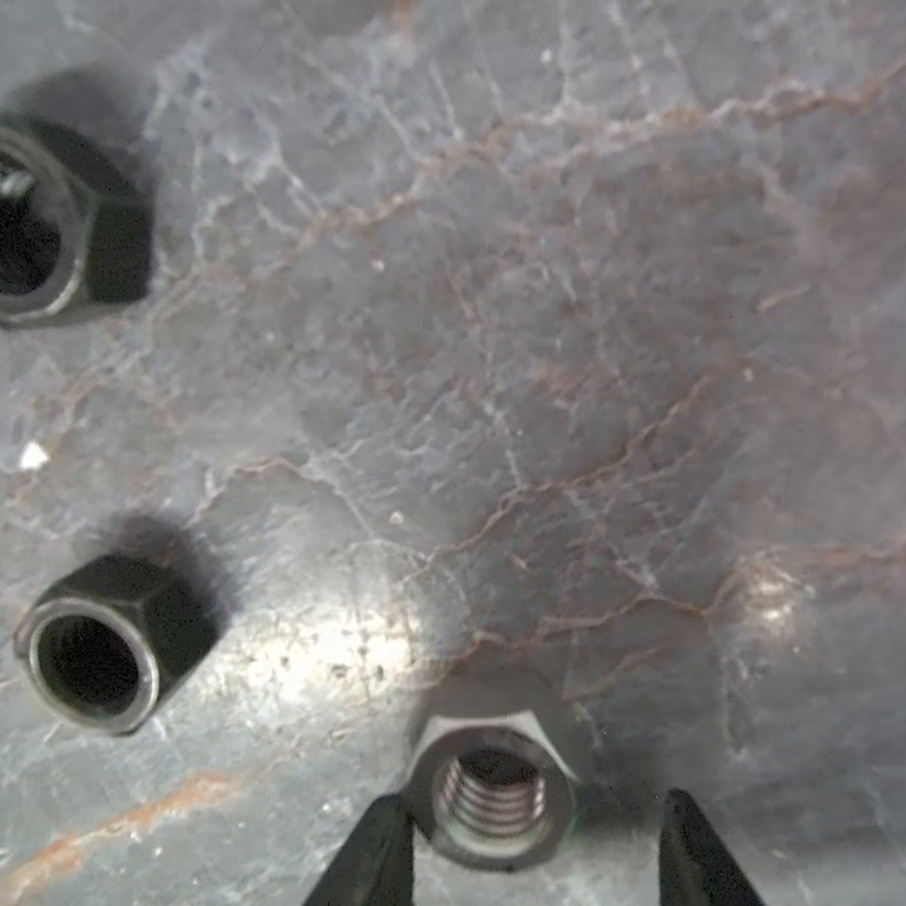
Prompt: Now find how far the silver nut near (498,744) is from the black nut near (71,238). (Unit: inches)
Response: 3.1 in

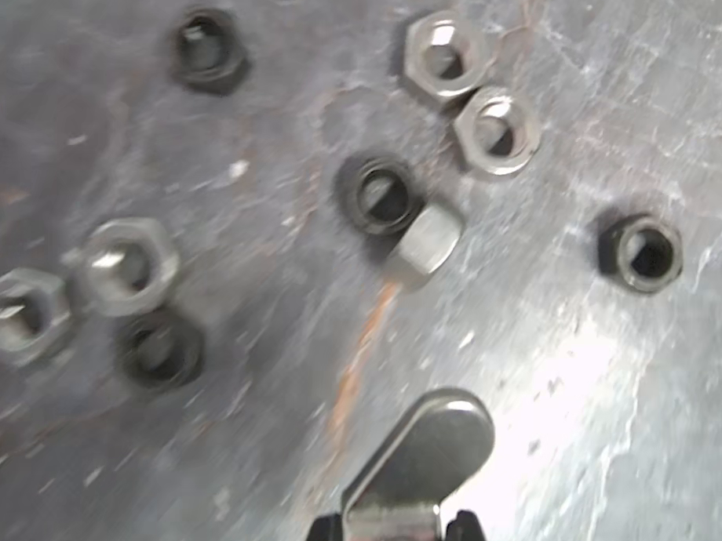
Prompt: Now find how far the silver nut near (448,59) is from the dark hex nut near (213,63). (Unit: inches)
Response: 2.8 in

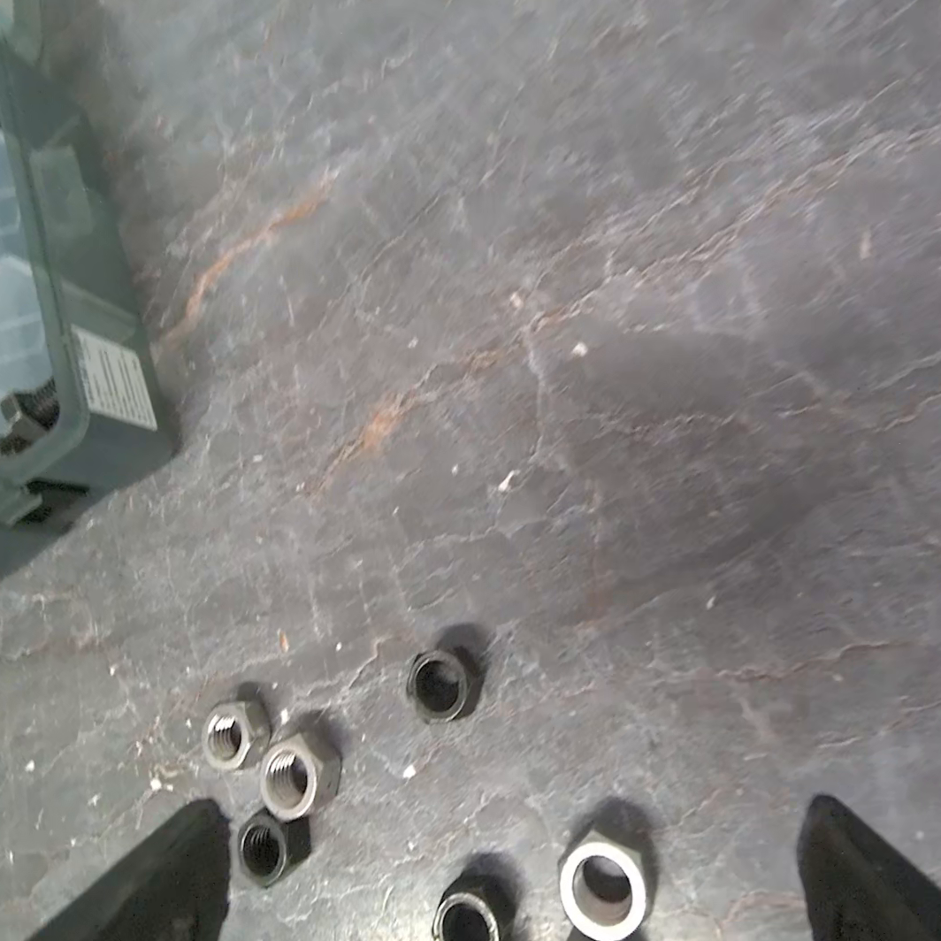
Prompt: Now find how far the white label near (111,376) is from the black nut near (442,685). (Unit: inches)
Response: 6.6 in

